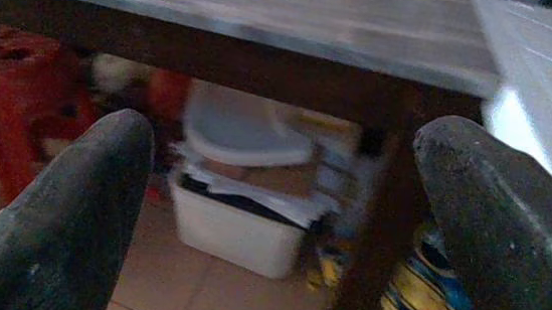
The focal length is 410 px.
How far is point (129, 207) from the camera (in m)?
0.082
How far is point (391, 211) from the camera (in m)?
0.467
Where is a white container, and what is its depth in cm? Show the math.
Pixel: (262, 245)
Edge pixels: (174, 203), (294, 260)
Apparent size = sqrt((294 - 174)^2 + (260 - 203)^2) = 133 px
True size: about 29.7 cm
Depth = focal length * true size / apparent size = 410 * 29.7 / 133 = 91.6 cm
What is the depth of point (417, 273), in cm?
74.3
